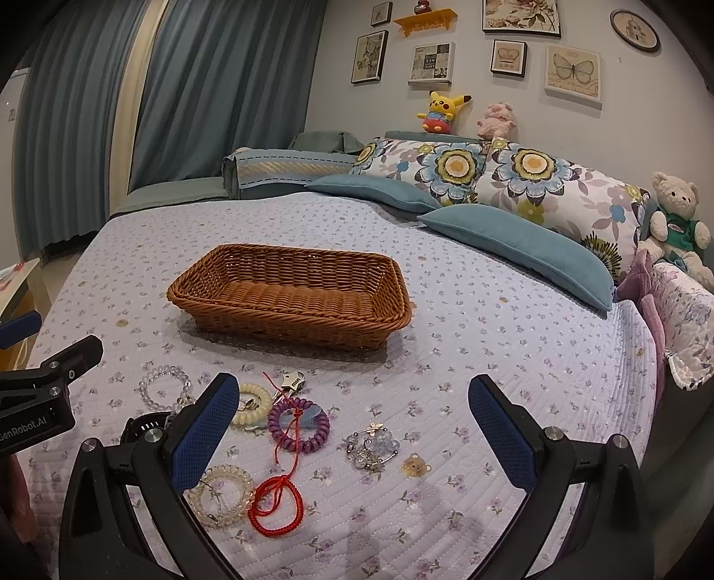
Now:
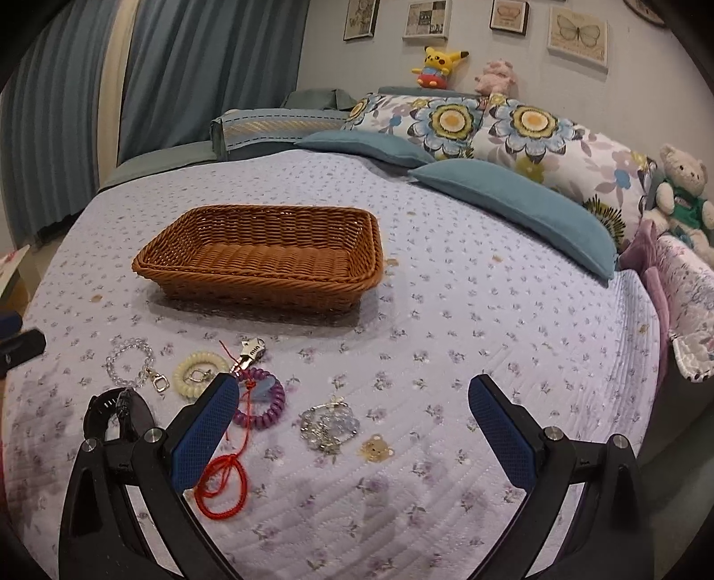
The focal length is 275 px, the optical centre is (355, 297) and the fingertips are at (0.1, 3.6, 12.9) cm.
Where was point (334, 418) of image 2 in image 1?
[376, 441]
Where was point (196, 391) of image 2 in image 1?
[242, 418]
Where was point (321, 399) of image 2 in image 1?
[362, 425]
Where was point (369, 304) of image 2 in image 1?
[395, 342]
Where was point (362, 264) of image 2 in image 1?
[389, 306]
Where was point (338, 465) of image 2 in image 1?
[382, 481]
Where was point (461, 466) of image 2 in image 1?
[488, 477]
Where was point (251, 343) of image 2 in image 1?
[291, 375]
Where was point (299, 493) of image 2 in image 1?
[348, 508]
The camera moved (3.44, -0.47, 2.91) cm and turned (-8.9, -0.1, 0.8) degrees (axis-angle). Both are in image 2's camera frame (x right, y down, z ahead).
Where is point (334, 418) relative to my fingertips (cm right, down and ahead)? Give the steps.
Match in image 1: (376, 441)
Lens distortion: too large to triangulate
Estimated depth ≈ 19.2 cm
Right of the camera ≈ -1.6 cm
Down from the camera ≈ 9.1 cm
From the fingertips = (right, down, depth) - fingertips = (-1.6, 9.1, 19.2) - (0.1, 3.6, 12.9) = (-1.7, 5.5, 6.3) cm
Between the fingers? no
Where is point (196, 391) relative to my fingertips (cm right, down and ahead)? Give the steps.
Match in image 1: (242, 418)
Lens distortion: too large to triangulate
Estimated depth ≈ 18.2 cm
Right of the camera ≈ -12.6 cm
Down from the camera ≈ 7.5 cm
From the fingertips = (right, down, depth) - fingertips = (-12.6, 7.5, 18.2) - (0.1, 3.6, 12.9) = (-12.7, 3.9, 5.3) cm
Between the fingers? no
